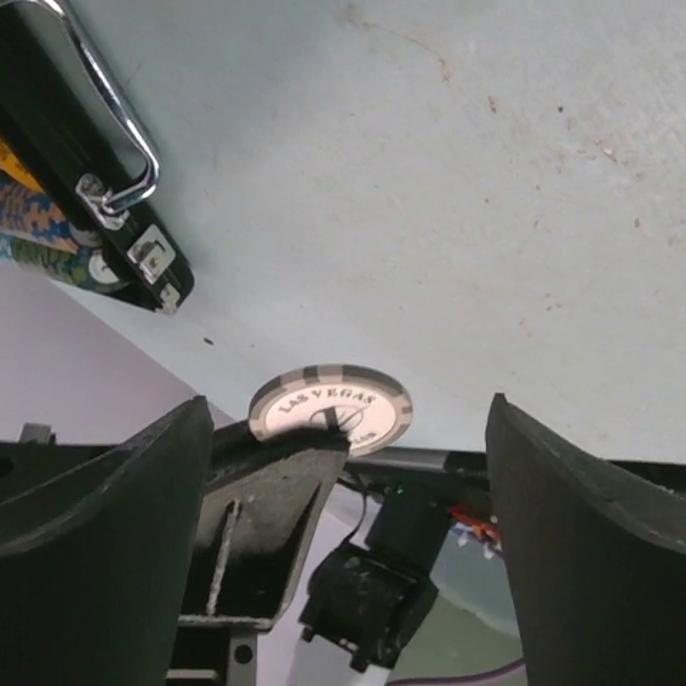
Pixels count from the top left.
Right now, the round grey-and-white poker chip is one centimetre from the gripper tips.
